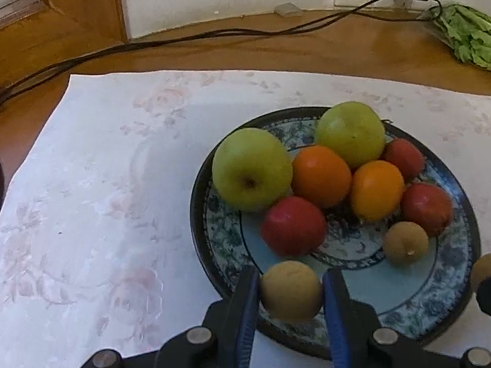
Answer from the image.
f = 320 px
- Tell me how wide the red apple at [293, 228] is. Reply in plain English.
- My estimate is 3.1 cm.
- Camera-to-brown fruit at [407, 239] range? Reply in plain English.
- Somewhere near 15.8 cm.
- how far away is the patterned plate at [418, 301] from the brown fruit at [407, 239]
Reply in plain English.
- 3.5 cm or so.
